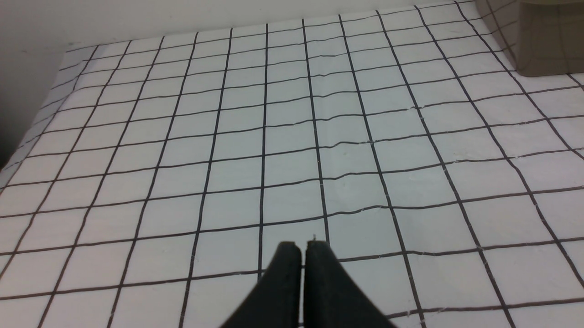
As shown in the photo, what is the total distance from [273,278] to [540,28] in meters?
0.361

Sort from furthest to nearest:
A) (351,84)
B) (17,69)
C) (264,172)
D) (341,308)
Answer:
(17,69), (351,84), (264,172), (341,308)

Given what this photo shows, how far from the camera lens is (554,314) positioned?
0.231 metres

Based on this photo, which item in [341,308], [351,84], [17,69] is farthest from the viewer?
[17,69]

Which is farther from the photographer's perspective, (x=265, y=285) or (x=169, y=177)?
(x=169, y=177)

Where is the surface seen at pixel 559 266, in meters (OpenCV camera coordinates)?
(0.161, 0.059, 0.252)

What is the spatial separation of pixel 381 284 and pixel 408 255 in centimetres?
2.8

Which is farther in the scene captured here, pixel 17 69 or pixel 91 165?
pixel 17 69

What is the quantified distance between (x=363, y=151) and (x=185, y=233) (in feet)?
0.520

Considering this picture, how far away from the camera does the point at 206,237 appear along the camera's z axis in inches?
11.95

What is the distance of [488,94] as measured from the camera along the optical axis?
1.255ft

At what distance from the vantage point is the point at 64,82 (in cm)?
51.1

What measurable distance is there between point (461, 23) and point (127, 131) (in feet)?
1.296

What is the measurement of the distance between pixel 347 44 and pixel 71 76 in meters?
0.344

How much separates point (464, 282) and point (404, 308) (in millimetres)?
42

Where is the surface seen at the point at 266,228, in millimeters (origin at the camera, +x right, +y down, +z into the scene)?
(-21, 43, 302)

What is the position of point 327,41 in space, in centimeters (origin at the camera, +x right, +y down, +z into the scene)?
(4.0, -15.5, 49.8)

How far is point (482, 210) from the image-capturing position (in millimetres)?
289

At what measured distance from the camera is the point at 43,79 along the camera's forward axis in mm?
621

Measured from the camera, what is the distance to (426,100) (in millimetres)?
388

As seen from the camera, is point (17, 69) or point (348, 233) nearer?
point (348, 233)

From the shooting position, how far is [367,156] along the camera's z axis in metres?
0.343

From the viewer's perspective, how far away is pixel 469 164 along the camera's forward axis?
0.322m
